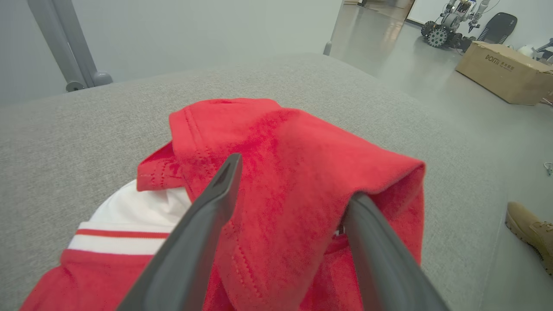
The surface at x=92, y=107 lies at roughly 242 mm from the camera.
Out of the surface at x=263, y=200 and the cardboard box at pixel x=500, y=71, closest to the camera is the surface at x=263, y=200.
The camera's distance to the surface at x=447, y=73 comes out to 1869 mm.
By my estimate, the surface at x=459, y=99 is 1483 mm from the camera.
